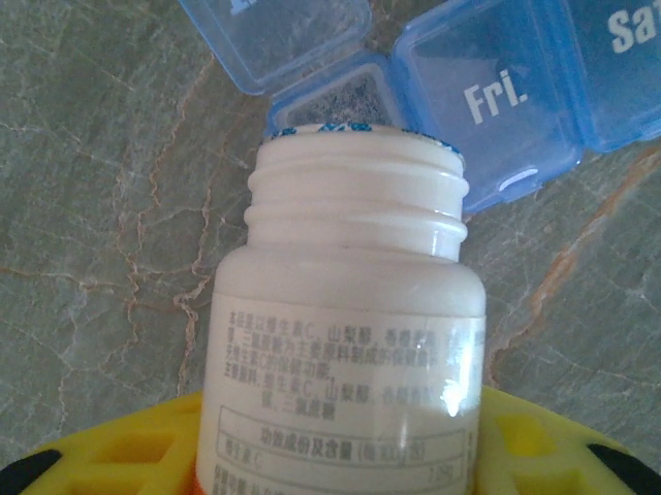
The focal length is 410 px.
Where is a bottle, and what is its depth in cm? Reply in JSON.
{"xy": [343, 381], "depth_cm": 5.6}
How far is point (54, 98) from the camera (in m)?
0.102
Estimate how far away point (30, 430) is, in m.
0.140
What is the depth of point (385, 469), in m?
0.056
